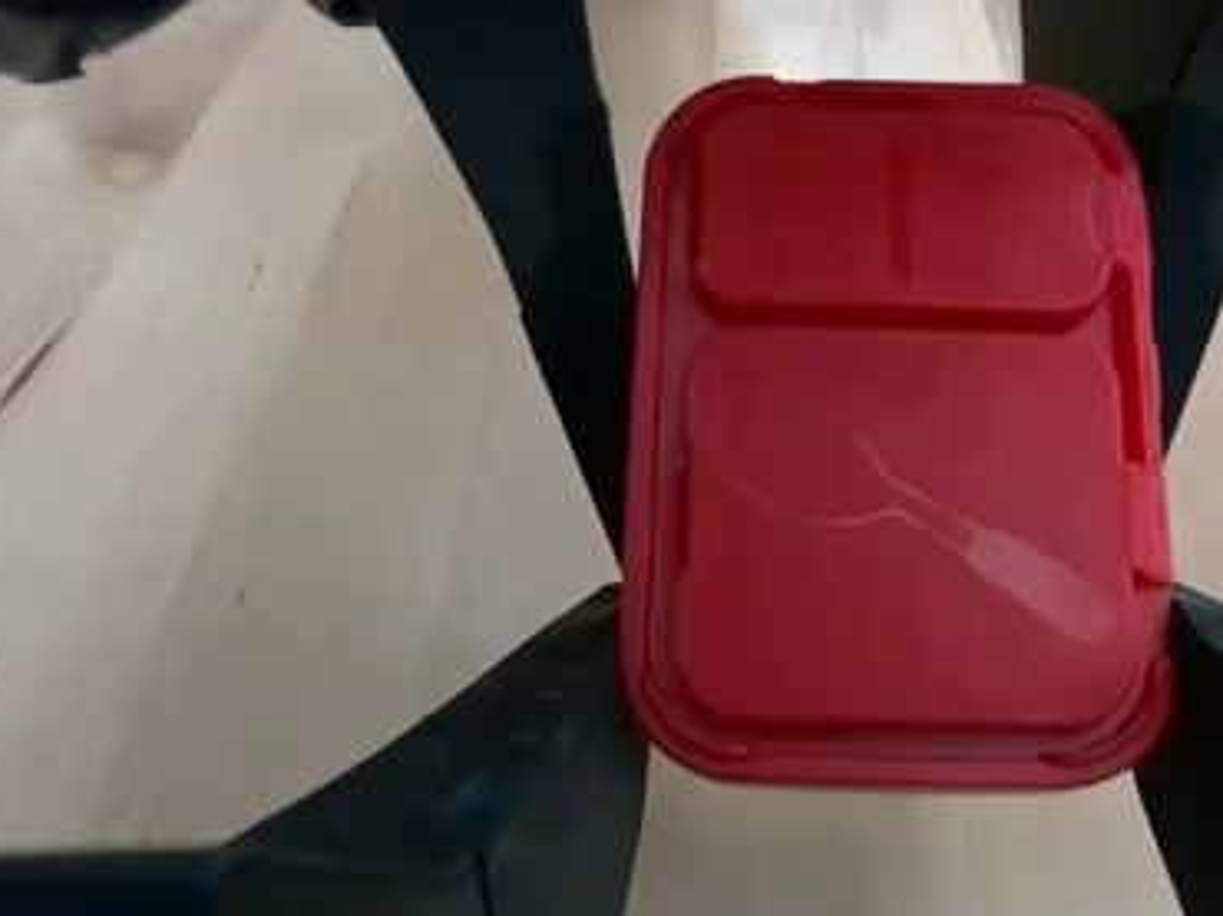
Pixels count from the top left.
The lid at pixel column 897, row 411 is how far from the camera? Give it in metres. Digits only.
0.089
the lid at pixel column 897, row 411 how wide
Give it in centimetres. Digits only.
4.4
